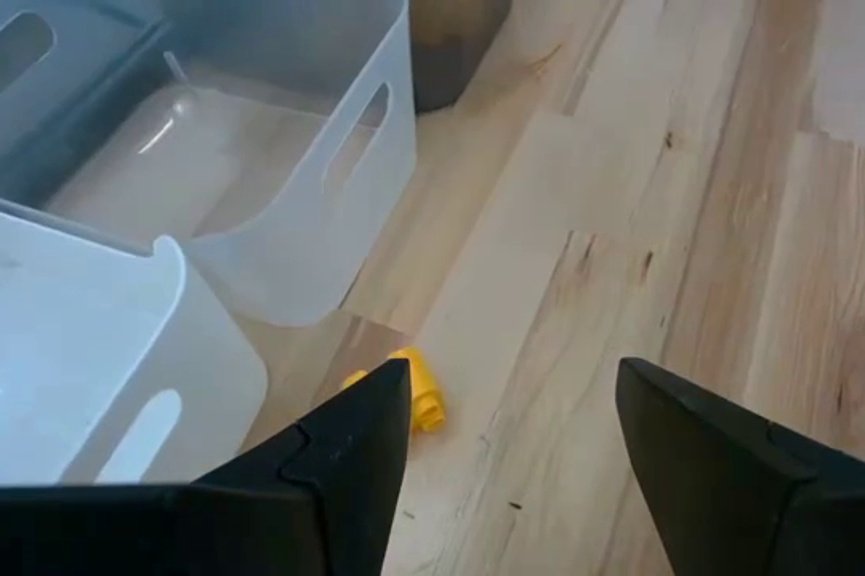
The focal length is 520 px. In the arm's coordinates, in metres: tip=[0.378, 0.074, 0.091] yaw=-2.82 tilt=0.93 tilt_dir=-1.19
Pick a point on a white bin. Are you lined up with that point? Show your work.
White bin: at (48, 314)
Going straight down, the gripper lands at: (527, 487)
Offset right in the picture ≈ -0.217 m
Offset up in the picture ≈ 0.079 m
Picture right, in the arm's axes = (cos(yaw), sin(yaw)) = (cos(-2.82), sin(-2.82)) = (-0.949, -0.316)
Picture up, in the arm's axes = (-sin(yaw), cos(yaw)) = (0.316, -0.949)
Move = offset right × picture right + offset up × picture up = -0.217 × (-0.949, -0.316) + 0.079 × (0.316, -0.949) = (0.231, -0.006) m
New position = tip + move = (0.378, 0.074) + (0.231, -0.006) = (0.609, 0.068) m
Length of the move = √(0.231² + (-0.006)²) = 0.231 m
Lined up (within 0.02 m)? 0.231 ≥ 0.02, so no
